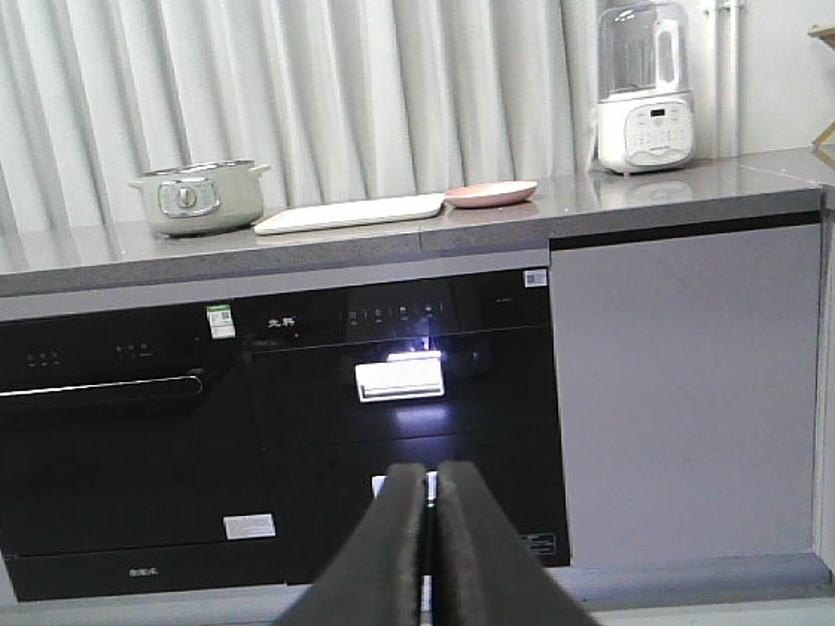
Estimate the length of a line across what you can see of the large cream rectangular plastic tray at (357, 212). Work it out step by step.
Physical span ≈ 38.0 cm
Edges: (260, 223), (441, 204)
Span in the image = √((441 - 260)² + (223 - 204)²) = 182 px
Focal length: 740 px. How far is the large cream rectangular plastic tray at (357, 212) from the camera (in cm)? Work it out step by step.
Distance = focal length × physical span / span in the image = 740 × 38.0 / 182 = 154.5 cm
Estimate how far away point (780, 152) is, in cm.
176.4
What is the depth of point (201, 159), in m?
1.925
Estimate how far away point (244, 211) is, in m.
1.572
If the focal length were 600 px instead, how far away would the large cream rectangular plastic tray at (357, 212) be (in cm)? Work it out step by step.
Distance = focal length × physical span / span in the image = 600 × 38.0 / 182 = 125.3 cm
